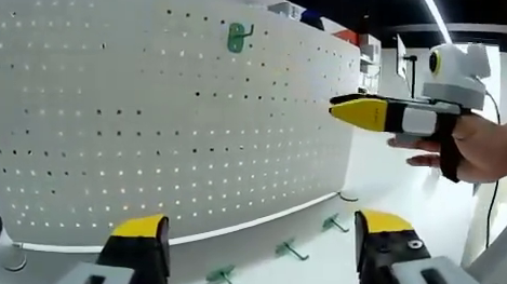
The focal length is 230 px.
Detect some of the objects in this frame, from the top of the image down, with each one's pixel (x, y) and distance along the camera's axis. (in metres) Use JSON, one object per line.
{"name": "green hook", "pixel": [237, 34], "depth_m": 0.316}
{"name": "green hook", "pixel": [284, 247], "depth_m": 0.310}

